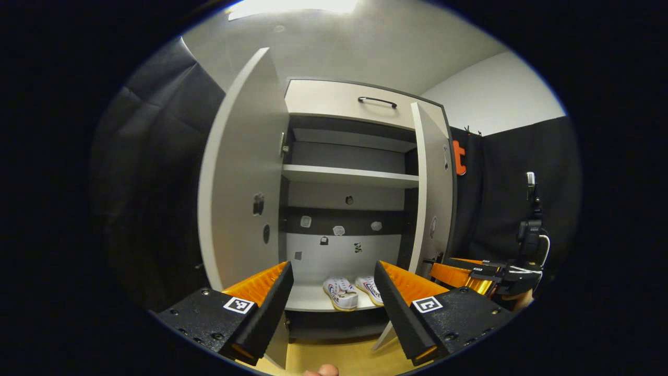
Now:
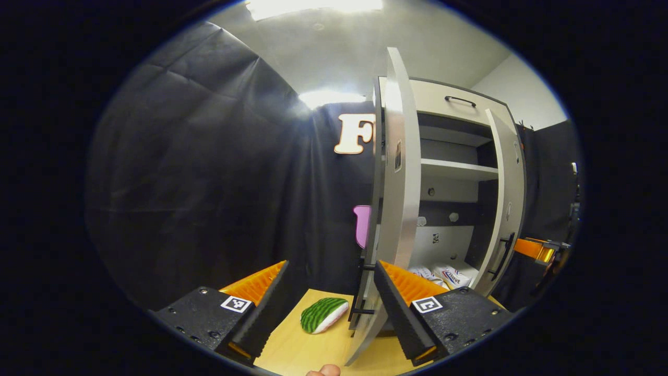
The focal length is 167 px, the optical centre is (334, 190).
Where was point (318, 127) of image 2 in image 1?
hidden
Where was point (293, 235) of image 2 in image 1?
hidden
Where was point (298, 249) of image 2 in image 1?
hidden
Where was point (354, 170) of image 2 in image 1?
hidden
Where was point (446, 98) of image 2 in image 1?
[360, 99]
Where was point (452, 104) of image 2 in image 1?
[365, 105]
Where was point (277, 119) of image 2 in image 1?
[203, 125]
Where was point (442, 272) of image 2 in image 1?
[363, 284]
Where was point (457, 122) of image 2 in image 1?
[374, 126]
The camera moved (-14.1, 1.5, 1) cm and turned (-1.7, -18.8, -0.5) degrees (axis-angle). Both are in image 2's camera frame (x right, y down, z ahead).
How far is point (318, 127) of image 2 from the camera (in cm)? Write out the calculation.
In image 1: hidden, so can't triangulate
Estimated depth ≈ 101.1 cm
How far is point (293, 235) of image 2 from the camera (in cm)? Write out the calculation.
In image 1: hidden, so can't triangulate
Estimated depth ≈ 86.5 cm
